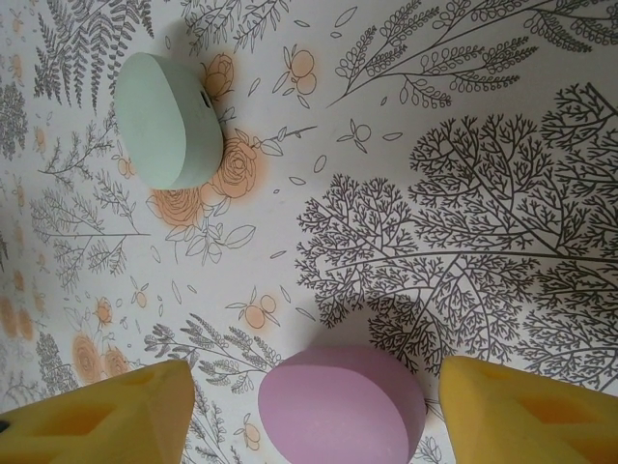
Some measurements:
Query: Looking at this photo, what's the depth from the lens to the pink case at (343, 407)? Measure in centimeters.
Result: 11.7 centimeters
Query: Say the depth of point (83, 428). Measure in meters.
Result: 0.070 meters
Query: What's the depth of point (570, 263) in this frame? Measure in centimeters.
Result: 10.2 centimeters
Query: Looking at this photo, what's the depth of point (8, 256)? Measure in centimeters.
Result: 33.1 centimeters
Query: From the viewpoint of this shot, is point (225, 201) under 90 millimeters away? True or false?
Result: false
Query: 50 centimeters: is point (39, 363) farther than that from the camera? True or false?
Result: false
